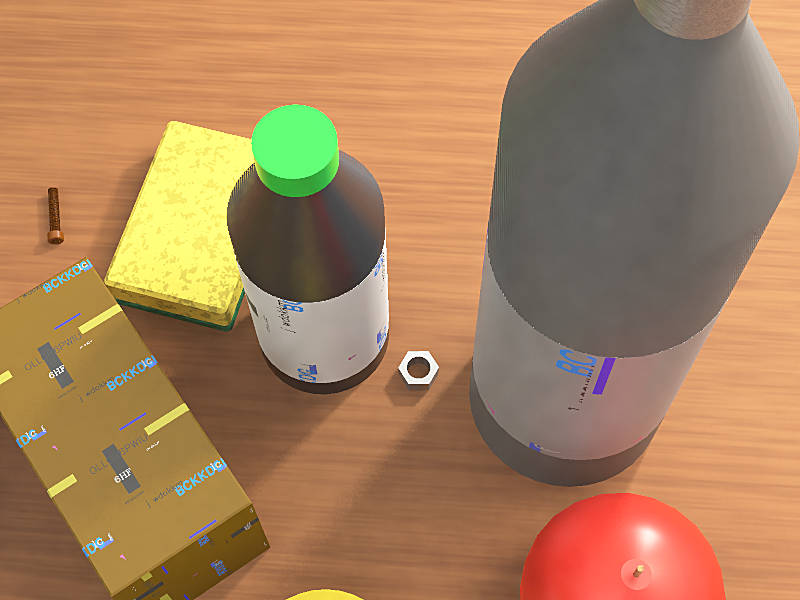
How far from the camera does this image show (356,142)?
654 mm

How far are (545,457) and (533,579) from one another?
2.32 inches

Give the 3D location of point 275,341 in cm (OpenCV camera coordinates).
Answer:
(-5.3, 1.8, 55.4)

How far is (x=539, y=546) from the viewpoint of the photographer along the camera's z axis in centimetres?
51.6

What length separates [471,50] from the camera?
676mm

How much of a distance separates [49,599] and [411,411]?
178mm

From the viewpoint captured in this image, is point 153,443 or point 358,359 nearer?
point 153,443

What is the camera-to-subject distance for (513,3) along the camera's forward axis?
0.688 meters

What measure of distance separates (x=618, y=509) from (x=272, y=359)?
0.557 ft

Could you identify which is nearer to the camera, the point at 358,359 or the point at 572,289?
the point at 572,289

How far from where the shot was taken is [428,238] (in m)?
0.631

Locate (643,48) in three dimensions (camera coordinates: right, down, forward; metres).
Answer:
(0.062, -0.064, 0.333)

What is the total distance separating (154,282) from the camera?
59.6 cm

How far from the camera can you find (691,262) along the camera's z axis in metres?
0.374

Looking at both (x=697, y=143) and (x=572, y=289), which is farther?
(x=572, y=289)

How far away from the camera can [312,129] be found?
1.495 feet

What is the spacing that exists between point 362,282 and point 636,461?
16.3 centimetres
